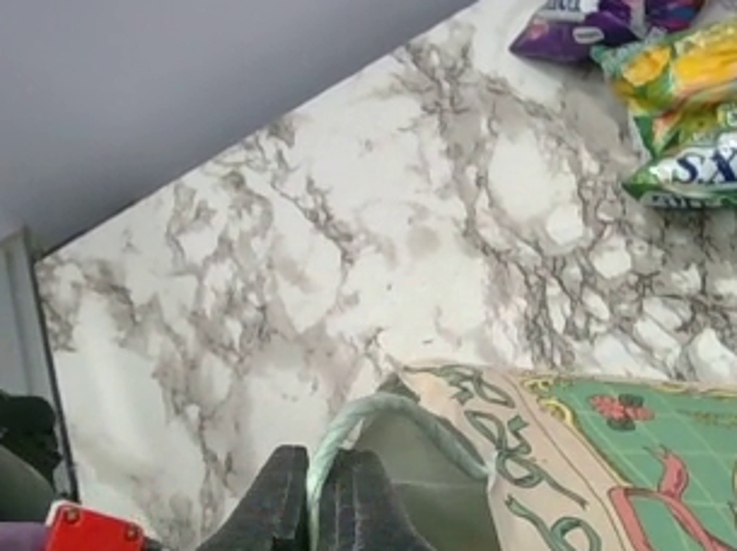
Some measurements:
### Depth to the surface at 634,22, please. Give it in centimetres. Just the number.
59.2

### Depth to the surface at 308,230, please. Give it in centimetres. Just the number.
66.8

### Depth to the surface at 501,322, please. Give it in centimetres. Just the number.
55.7

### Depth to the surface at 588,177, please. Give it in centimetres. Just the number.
60.2

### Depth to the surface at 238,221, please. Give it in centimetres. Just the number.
70.2

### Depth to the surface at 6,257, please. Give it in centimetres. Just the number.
78.3

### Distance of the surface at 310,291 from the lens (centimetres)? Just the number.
63.3

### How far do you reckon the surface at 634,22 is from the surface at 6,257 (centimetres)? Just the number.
51.7

